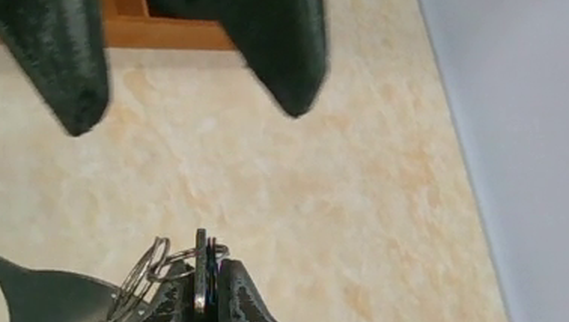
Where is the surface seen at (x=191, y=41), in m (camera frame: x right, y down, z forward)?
(-0.089, -0.114, 0.619)

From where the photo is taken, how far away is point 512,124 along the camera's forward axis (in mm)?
861

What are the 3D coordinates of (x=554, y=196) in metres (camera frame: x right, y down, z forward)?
(0.329, 0.044, 0.825)

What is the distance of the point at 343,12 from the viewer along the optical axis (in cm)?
81.0

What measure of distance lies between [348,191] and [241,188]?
145 mm

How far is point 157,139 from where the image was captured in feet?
1.913

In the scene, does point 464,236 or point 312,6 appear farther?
point 464,236

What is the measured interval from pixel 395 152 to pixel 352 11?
0.184 m

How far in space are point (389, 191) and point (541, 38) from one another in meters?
0.276

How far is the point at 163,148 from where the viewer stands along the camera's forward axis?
23.02 inches

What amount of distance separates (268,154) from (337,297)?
0.162 meters

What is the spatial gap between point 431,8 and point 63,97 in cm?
90.0

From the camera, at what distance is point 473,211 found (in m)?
0.858

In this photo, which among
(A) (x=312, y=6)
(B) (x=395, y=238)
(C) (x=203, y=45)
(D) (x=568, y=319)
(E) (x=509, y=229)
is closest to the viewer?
(A) (x=312, y=6)

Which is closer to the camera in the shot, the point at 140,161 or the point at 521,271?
the point at 140,161

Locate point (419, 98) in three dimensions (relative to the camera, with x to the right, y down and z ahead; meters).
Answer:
(0.170, -0.079, 0.855)

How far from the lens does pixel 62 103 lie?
0.340ft

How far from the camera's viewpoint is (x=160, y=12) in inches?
22.49

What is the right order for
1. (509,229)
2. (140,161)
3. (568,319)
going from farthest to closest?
1. (509,229)
2. (568,319)
3. (140,161)

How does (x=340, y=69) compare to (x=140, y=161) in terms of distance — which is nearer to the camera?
(x=140, y=161)

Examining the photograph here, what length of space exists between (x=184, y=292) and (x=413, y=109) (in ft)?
2.462

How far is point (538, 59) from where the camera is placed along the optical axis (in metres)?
0.835

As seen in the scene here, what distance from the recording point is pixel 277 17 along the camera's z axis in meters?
0.129
